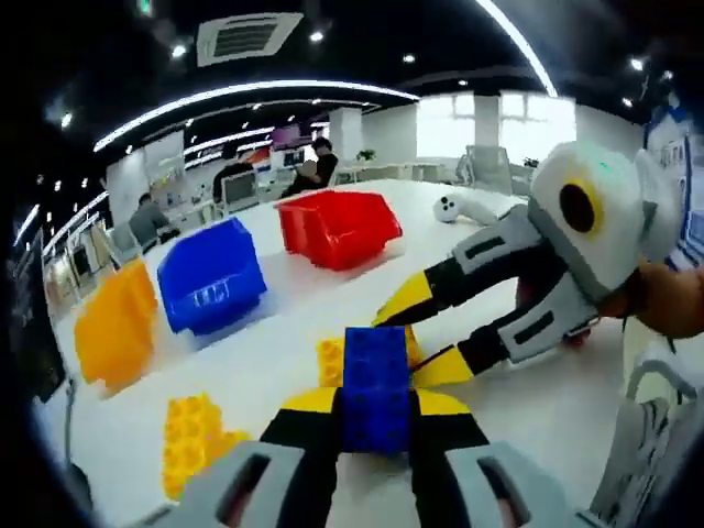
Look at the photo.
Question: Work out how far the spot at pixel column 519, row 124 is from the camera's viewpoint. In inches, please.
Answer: Its depth is about 113.7 inches.

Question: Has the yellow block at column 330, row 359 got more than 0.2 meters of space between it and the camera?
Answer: No

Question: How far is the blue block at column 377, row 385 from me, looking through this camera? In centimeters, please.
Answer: 10.3 centimeters.

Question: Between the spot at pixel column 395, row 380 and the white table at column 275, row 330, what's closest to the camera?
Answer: The spot at pixel column 395, row 380 is nearer.

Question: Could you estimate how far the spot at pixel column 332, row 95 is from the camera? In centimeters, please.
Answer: Roughly 376.7 centimeters from the viewpoint.

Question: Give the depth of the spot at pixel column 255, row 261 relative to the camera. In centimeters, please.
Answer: The depth is 21.7 centimeters.

